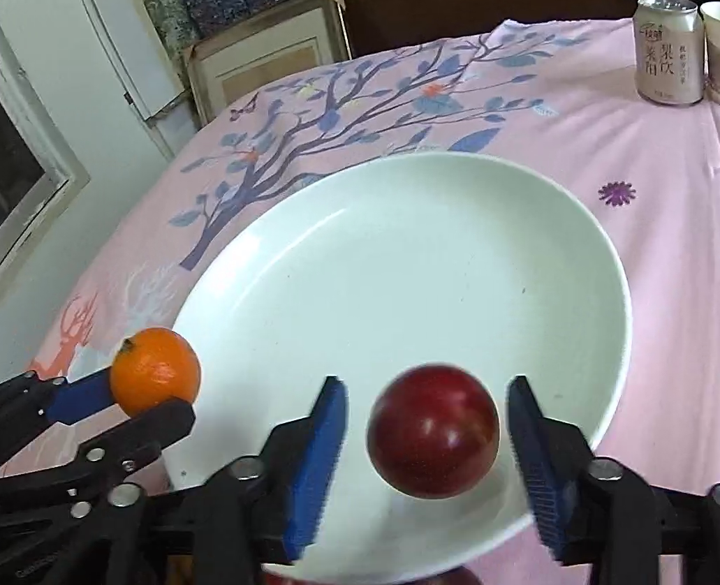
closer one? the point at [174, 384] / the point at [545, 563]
The point at [545, 563].
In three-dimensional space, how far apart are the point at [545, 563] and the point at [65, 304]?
21.3 inches.
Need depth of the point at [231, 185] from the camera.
17.8 inches.
